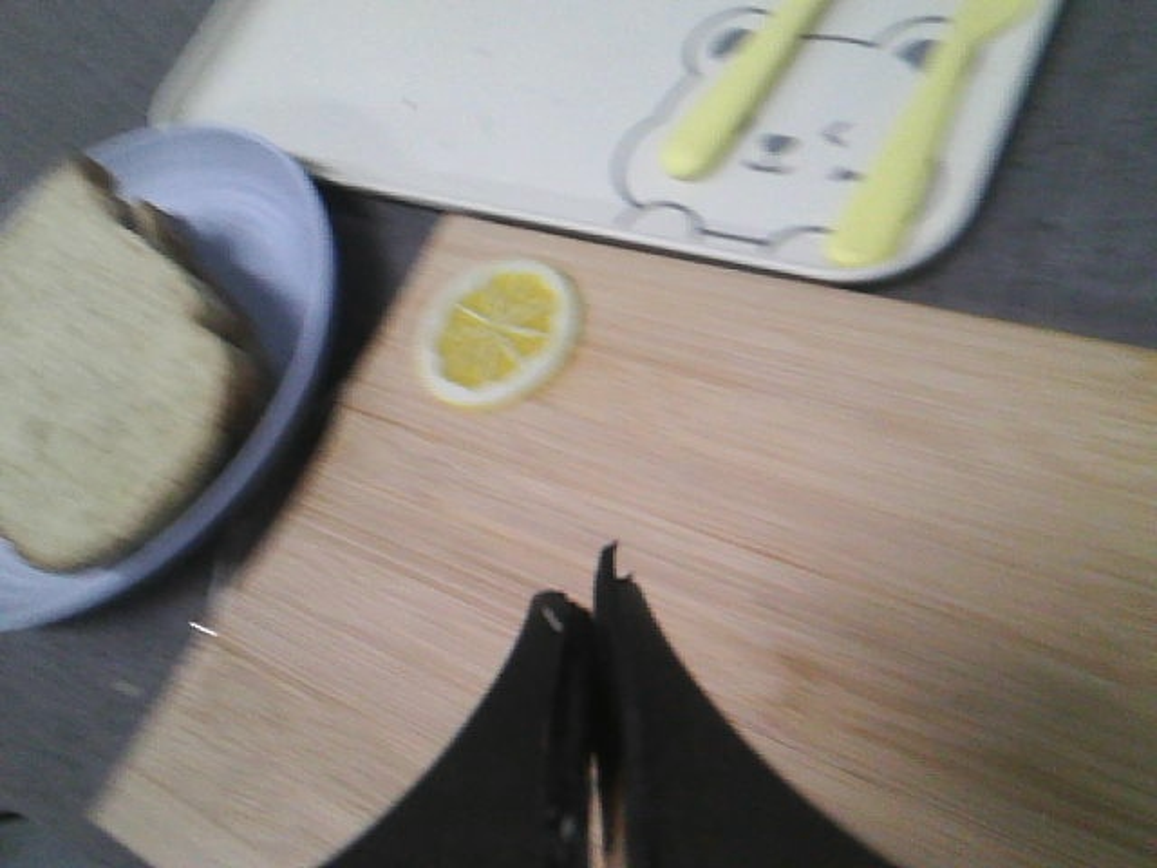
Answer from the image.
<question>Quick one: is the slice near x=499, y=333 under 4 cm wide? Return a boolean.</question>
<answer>False</answer>
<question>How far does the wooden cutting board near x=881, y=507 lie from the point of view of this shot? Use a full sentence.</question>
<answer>Relative to the camera, the wooden cutting board near x=881, y=507 sits at a depth of 24.4 cm.</answer>
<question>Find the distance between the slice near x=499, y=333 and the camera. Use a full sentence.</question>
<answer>The slice near x=499, y=333 sits 30.2 cm from the camera.</answer>
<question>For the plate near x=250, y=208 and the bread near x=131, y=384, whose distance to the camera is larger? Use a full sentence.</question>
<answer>Seen from the camera, of the plate near x=250, y=208 and the bread near x=131, y=384 the further one is the plate.</answer>
